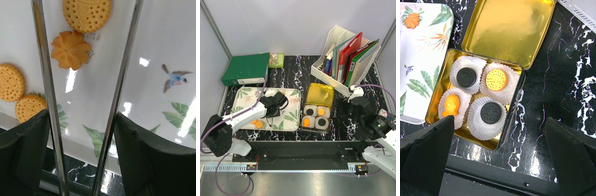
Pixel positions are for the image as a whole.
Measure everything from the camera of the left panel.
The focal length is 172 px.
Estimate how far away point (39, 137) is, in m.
0.117
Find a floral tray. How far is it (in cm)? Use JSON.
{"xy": [171, 34], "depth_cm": 16.6}
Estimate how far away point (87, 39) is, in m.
0.182
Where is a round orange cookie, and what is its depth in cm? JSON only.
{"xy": [87, 8], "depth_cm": 16.3}
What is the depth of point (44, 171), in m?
0.258
